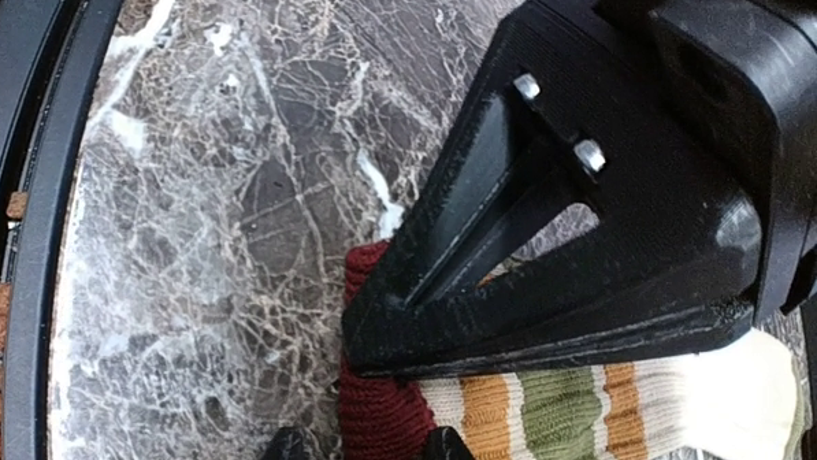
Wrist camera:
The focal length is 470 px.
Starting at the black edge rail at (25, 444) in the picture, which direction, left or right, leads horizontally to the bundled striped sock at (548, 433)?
right

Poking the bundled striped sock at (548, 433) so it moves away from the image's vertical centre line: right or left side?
left

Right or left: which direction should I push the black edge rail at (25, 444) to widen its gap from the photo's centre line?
left

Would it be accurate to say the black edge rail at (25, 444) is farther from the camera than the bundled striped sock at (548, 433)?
no

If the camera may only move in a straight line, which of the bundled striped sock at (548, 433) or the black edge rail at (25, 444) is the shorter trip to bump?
the black edge rail

